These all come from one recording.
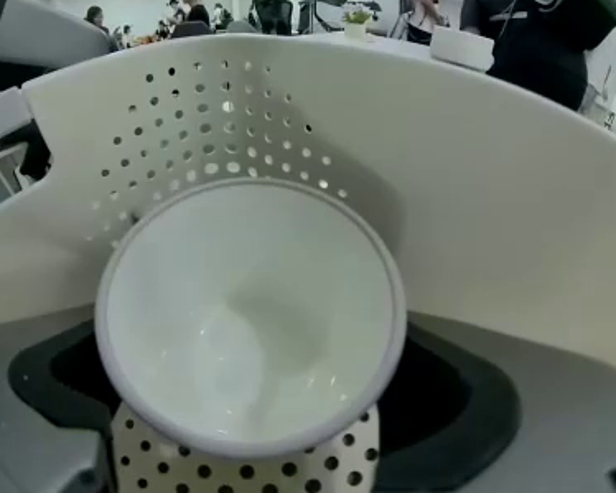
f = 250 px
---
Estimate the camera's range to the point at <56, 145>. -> 5.6 cm
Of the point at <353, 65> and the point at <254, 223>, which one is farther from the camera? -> the point at <254, 223>
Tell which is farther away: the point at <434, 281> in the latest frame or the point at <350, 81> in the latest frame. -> the point at <434, 281> in the latest frame
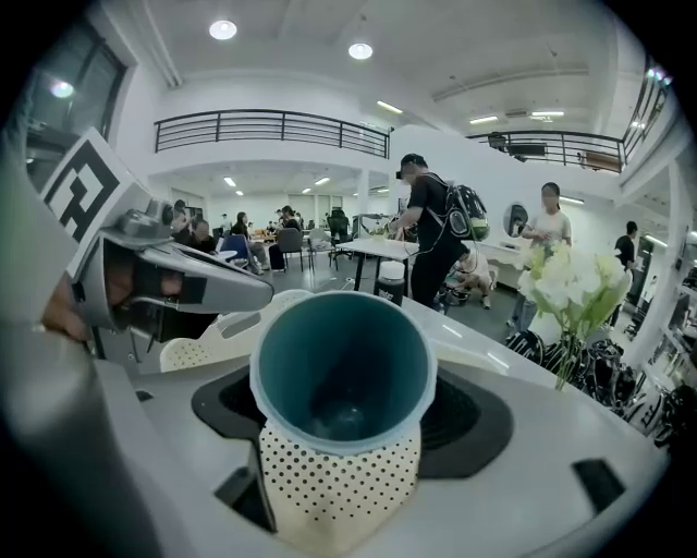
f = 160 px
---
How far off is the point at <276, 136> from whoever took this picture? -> 298.0 cm
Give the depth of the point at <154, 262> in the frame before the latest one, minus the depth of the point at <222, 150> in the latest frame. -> -251.9 cm
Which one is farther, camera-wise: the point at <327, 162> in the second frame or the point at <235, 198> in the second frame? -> the point at <235, 198> in the second frame
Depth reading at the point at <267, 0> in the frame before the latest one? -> 208.3 cm
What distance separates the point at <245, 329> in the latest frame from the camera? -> 24.1 cm
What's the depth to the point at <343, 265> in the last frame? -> 333.4 cm
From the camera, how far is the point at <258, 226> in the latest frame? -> 476.1 cm
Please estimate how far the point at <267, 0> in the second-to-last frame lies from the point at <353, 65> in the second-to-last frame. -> 353.9 cm
